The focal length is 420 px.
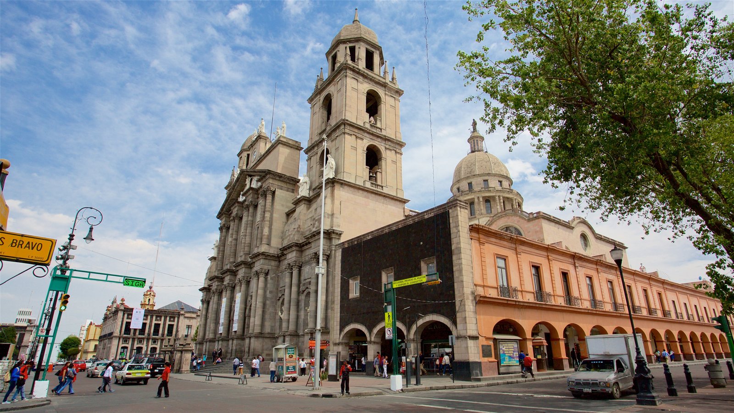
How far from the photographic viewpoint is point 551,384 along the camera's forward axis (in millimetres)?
20047

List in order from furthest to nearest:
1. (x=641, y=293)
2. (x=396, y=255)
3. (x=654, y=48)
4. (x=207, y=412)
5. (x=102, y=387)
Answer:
(x=641, y=293)
(x=396, y=255)
(x=102, y=387)
(x=654, y=48)
(x=207, y=412)

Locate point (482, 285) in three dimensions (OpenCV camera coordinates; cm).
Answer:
(650, 446, 2347)

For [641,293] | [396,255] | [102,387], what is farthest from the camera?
[641,293]

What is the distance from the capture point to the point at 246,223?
4709 cm

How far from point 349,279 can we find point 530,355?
13.5 meters

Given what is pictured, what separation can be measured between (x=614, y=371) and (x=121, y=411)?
16.9 m

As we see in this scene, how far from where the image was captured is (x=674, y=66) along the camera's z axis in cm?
1482

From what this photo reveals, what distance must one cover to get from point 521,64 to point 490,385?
14.7 m

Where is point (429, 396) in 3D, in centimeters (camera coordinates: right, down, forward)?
(243, 738, 1616)

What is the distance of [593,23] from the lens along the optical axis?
48.7 ft

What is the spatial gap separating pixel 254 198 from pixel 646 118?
1564 inches

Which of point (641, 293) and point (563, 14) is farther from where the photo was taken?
point (641, 293)

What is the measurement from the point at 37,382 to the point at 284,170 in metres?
32.3

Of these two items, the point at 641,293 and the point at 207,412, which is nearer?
the point at 207,412

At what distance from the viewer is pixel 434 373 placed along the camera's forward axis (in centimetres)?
2675

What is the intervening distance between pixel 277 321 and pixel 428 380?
20522 millimetres

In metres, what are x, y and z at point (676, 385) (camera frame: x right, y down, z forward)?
(13.73, 7.93, 18.48)

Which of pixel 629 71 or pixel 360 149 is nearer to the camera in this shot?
pixel 629 71

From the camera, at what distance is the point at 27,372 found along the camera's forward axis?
52.9 feet

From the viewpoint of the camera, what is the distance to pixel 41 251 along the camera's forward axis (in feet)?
29.2

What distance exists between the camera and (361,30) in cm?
4519

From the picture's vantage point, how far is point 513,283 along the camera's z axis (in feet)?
83.7
